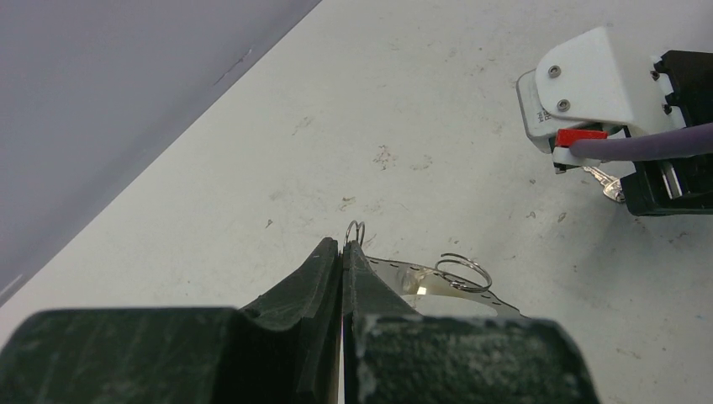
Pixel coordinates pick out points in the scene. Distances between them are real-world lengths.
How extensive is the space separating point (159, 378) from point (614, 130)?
19.7 centimetres

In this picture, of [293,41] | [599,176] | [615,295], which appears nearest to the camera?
[615,295]

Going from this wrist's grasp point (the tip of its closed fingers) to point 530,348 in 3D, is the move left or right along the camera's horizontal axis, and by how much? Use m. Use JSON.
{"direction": "right", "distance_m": 0.020}

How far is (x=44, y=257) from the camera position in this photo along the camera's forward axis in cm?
54.4

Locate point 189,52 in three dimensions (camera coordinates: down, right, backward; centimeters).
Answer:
(-25.8, -27.7, -60.6)

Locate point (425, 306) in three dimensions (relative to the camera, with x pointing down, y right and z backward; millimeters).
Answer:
(85, 61, -309)

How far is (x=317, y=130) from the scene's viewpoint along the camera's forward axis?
0.486 metres

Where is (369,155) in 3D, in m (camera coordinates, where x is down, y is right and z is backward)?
(-0.060, 0.018, -0.430)

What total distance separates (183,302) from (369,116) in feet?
1.022

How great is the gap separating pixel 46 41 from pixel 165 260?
32.4 centimetres

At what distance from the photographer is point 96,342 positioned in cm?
3.2

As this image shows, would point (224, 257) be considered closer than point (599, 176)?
No

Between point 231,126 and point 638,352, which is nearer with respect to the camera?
point 638,352

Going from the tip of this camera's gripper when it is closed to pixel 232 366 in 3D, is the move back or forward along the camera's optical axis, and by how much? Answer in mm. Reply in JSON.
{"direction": "back", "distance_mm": 112}

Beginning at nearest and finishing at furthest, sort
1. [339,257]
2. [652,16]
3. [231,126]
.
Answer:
1. [339,257]
2. [652,16]
3. [231,126]

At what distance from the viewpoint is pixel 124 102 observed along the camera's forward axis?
56.2 centimetres

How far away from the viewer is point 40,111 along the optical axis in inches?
19.25

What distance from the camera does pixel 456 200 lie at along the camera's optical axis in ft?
1.175

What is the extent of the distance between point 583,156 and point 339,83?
421 mm

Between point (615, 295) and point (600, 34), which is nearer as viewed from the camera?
point (600, 34)

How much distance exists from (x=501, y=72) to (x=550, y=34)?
81 mm

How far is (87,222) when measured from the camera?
55.4cm

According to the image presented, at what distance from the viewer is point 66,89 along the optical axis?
1.640 feet

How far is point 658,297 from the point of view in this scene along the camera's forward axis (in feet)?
0.852

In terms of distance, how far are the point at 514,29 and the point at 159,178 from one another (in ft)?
1.781

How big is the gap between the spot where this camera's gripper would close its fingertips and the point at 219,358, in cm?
11.6

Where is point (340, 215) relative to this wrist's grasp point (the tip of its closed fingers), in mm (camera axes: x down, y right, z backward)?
(-8, -9, -246)
